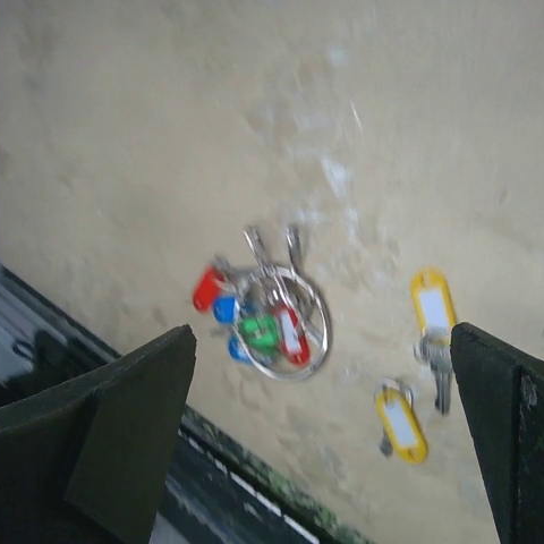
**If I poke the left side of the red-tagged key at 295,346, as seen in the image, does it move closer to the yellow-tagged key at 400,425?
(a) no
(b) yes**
(b) yes

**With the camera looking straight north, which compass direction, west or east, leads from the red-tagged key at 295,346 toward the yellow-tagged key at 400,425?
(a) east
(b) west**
(a) east

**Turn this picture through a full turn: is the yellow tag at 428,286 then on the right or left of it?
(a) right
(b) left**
(a) right

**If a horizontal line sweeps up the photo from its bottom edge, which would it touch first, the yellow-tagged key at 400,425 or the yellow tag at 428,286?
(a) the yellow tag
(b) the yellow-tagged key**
(b) the yellow-tagged key

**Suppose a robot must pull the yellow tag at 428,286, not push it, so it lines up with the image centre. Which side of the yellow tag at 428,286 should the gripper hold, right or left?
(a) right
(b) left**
(b) left

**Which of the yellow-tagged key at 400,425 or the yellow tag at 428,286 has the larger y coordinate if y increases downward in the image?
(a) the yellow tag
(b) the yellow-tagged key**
(b) the yellow-tagged key

